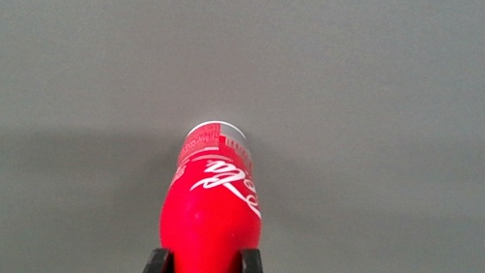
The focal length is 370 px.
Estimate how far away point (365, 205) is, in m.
0.31
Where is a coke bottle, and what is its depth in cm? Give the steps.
Pixel: (211, 217)
Endpoints: (164, 246), (255, 246)
Span in pixels = 255 - 164 = 91 px
Real span ≈ 4.0 cm
Distance from the camera = focal length * real span / span in pixels = 370 * 4.0 / 91 = 16.3 cm
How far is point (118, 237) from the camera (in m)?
0.31
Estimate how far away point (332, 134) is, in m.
0.29
